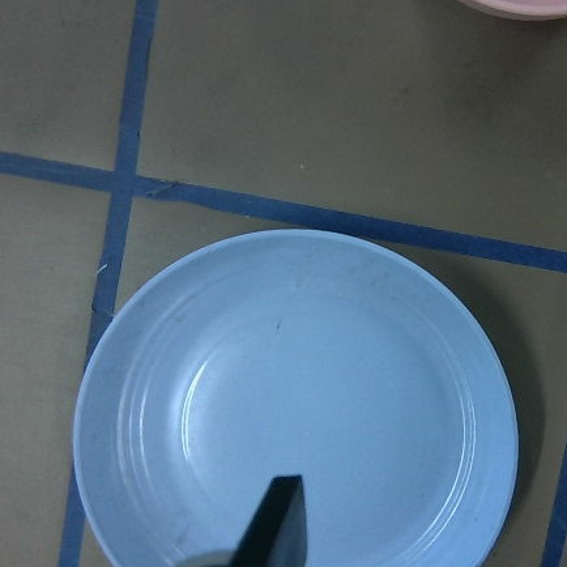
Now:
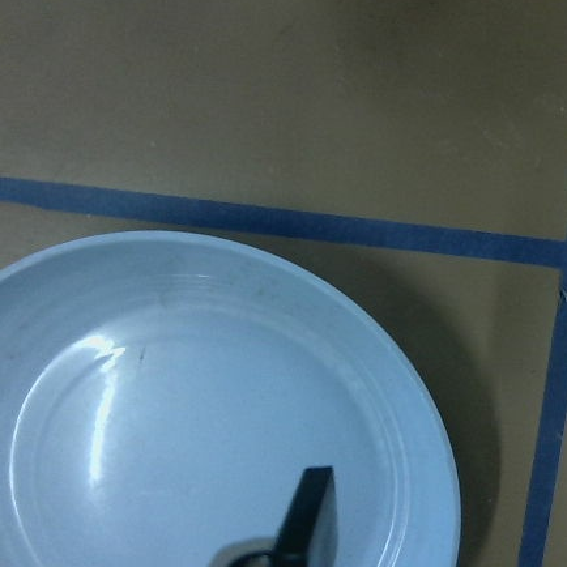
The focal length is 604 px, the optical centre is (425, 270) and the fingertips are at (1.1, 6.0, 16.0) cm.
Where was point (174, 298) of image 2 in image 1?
[307, 282]
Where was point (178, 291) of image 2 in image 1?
[310, 277]
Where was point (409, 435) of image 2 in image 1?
[479, 401]
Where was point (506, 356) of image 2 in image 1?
[553, 344]
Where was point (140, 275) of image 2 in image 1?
[285, 262]
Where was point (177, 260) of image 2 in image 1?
[316, 253]
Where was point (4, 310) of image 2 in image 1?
[183, 282]
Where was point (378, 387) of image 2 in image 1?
[457, 361]
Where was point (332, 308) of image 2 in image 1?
[430, 298]
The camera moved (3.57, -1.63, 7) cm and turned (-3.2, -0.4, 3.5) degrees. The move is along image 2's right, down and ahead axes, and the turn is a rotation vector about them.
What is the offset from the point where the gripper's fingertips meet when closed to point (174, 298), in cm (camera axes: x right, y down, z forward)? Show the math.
Match in image 1: (307, 282)
Lens distortion: small
Corrected for the turn = (307, 282) rotated by (3.2, 0.4, -3.5) degrees = (311, 255)
Parallax in x = 311 − 174 = 137 px
Pixels from centre = 311 − 425 = -114 px
Depth = (focal length × move right − pixels from centre × move ahead) / parallax = (604 × 3.57 − (-114) × 7) / 137 = (2156.28 − (-798)) / 137 = 2954.28 / 137 = 21.6 cm
Right of the camera = (x − centre x) × depth / focal length = (174 − 425) × 21.6 / 604 = -9.0 cm
Down from the camera = (y − centre y) × depth / focal length = (298 − 270) × 21.6 / 604 = 1.0 cm
Offset = (right, down, depth) − fingertips = (-9.0, 1.0, 21.6) − (1.1, 6.0, 16.0) = (-10.1, -5.0, 5.6) cm
Is that point where the fingertips would close? no
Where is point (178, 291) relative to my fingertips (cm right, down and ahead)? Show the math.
Match in image 1: (310, 277)
Lens distortion: small
Corrected for the turn = (310, 277) rotated by (3.2, 0.4, -3.5) degrees = (314, 250)
Parallax in x = 314 − 178 = 136 px
Pixels from centre = 314 − 425 = -111 px
Depth = (focal length × move right − pixels from centre × move ahead) / parallax = (604 × 3.57 − (-111) × 7) / 136 = (2156.28 − (-777)) / 136 = 2933.28 / 136 = 21.6 cm
Right of the camera = (x − centre x) × depth / focal length = (178 − 425) × 21.6 / 604 = -8.8 cm
Down from the camera = (y − centre y) × depth / focal length = (291 − 270) × 21.6 / 604 = 0.8 cm
Offset = (right, down, depth) − fingertips = (-8.8, 0.8, 21.6) − (1.1, 6.0, 16.0) = (-9.9, -5.2, 5.6) cm
Is that point where the fingertips would close? no
